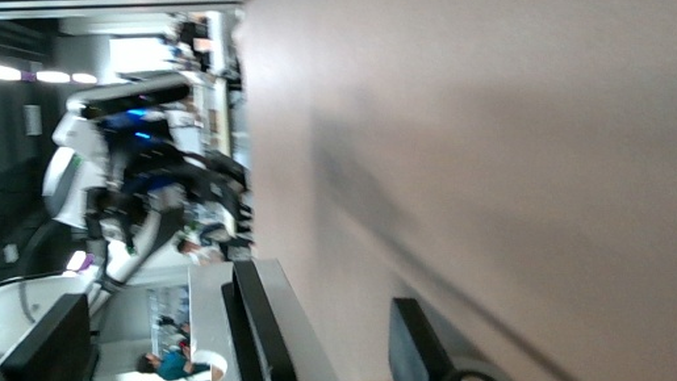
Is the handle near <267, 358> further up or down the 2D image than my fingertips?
down
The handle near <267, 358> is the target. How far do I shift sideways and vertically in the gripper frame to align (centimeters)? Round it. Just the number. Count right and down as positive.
[1, 3]
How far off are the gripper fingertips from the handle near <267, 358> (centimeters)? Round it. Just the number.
4
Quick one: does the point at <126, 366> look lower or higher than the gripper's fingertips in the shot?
lower
